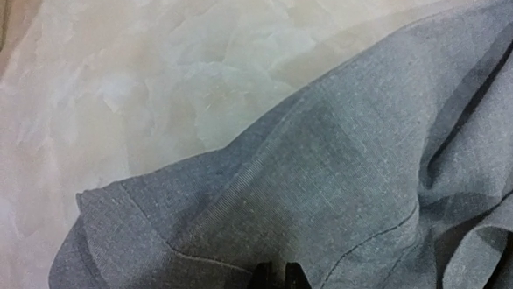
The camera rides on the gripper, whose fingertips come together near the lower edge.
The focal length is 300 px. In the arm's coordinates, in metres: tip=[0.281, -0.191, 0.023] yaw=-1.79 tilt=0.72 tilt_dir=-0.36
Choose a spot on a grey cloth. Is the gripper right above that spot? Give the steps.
Grey cloth: pixel (404, 177)
Going straight down, the gripper lands at: (272, 264)
Offset right in the picture ≈ 0.048 m
Offset up in the picture ≈ 0.034 m
Picture right, in the arm's axes = (cos(yaw), sin(yaw)) = (cos(-1.79), sin(-1.79)) = (-0.217, -0.976)
Picture up, in the arm's axes = (-sin(yaw), cos(yaw)) = (0.976, -0.217)
Move = offset right × picture right + offset up × picture up = 0.048 × (-0.217, -0.976) + 0.034 × (0.976, -0.217) = (0.023, -0.054) m
Target = tip + move = (0.281, -0.191) + (0.023, -0.054) = (0.304, -0.245) m
Length of the move = √(0.023² + (-0.054)²) = 0.059 m
Lined up (within 0.02 m)? 0.059 ≥ 0.02, so no
